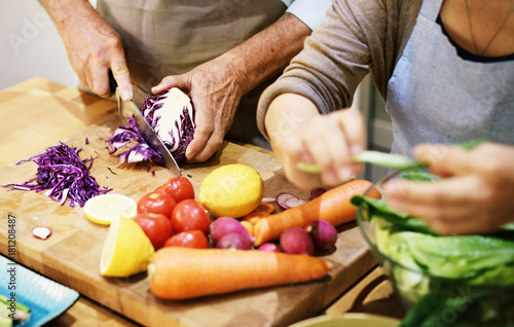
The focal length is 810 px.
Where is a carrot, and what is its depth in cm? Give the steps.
Position in the image: (226, 271)
Endpoints: (150, 274), (331, 265)
Span in pixels = sqrt((331 - 150)^2 + (274 - 265)^2) = 181 px
True span ≈ 19.2 cm
Distance from the camera = focal length * true span / span in pixels = 810 * 19.2 / 181 = 85.9 cm
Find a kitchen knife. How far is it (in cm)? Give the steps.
Position in the image: (144, 129)
Endpoints: (109, 72), (180, 176)
Span in pixels = sqrt((180 - 109)^2 + (176 - 72)^2) = 126 px
True span ≈ 18.2 cm
Distance from the camera = focal length * true span / span in pixels = 810 * 18.2 / 126 = 117.0 cm
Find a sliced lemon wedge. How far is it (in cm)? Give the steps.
Position in the image: (125, 249)
Endpoints: (118, 276), (133, 220)
Span in pixels = sqrt((133 - 118)^2 + (276 - 220)^2) = 58 px
True span ≈ 6.2 cm
Distance from the camera = focal length * true span / span in pixels = 810 * 6.2 / 58 = 86.6 cm
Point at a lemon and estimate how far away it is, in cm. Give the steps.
Position in the image: (231, 190)
Endpoints: (198, 197), (263, 183)
Span in pixels = sqrt((263 - 198)^2 + (197 - 183)^2) = 66 px
True span ≈ 8.0 cm
Distance from the camera = focal length * true span / span in pixels = 810 * 8.0 / 66 = 98.2 cm
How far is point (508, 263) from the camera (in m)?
0.755
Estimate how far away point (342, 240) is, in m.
0.953
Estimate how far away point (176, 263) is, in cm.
85.2
